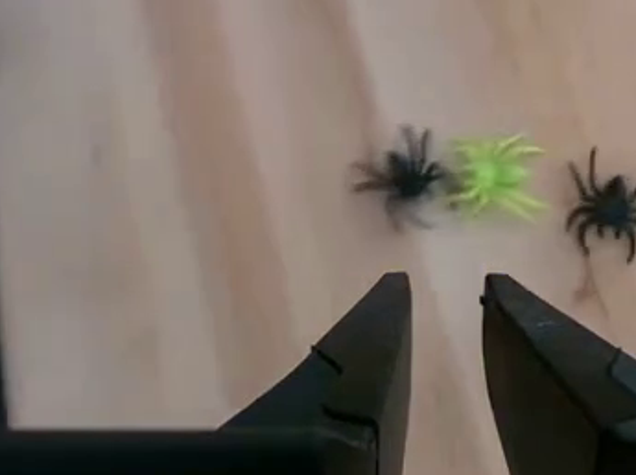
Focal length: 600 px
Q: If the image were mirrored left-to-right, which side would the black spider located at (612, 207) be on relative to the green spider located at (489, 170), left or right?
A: left
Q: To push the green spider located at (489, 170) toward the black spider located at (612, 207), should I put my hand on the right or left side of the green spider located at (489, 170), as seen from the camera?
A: left
